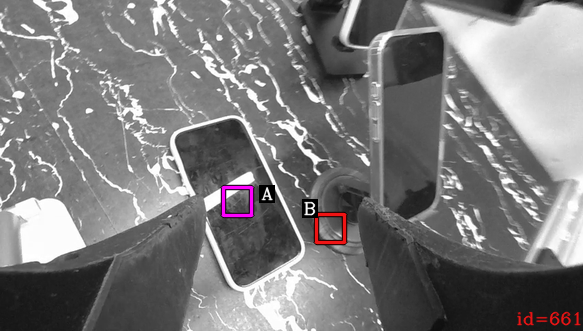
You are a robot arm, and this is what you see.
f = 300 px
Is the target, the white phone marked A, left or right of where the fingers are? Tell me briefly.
Left!
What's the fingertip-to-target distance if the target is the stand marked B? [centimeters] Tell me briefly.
15.8 cm from the fingertips.
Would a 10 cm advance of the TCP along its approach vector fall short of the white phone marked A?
no
